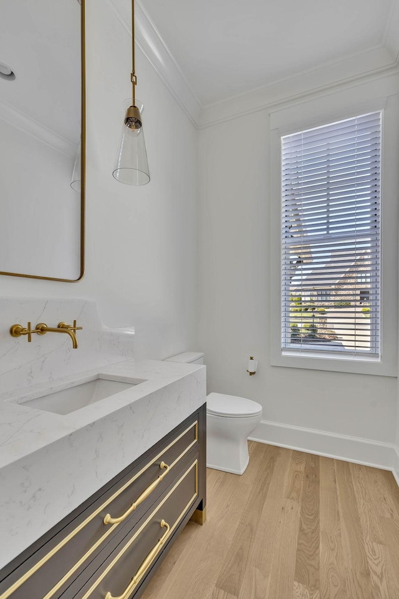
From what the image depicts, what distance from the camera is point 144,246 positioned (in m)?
1.97

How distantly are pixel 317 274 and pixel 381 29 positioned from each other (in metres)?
1.62

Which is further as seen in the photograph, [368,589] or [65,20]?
[65,20]

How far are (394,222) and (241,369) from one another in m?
1.56

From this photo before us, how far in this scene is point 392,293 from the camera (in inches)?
80.0

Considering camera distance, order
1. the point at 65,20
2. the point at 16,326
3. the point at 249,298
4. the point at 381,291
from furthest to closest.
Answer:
the point at 249,298 > the point at 381,291 > the point at 65,20 > the point at 16,326

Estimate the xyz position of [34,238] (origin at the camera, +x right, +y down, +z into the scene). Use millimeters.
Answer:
(-687, -253, 1239)

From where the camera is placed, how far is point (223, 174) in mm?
2619

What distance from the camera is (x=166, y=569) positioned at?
1.25 m

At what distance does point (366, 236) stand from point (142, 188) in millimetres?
1608

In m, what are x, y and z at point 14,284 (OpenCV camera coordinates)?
(-0.72, -0.06, 1.17)

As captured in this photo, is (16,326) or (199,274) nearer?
(16,326)

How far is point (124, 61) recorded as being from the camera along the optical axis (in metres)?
1.77

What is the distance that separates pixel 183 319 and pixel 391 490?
5.75ft

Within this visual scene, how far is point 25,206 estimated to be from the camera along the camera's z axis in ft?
3.93

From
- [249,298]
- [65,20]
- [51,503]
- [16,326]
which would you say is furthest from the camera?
[249,298]

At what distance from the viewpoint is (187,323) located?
8.30 ft

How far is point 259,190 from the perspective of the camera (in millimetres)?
2461

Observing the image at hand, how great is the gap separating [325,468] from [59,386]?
1.83m

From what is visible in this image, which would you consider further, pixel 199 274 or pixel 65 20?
pixel 199 274

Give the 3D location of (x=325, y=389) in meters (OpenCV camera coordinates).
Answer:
(0.94, 0.67, 2.22)

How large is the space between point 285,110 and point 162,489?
8.77 ft

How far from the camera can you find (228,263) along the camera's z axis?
101 inches
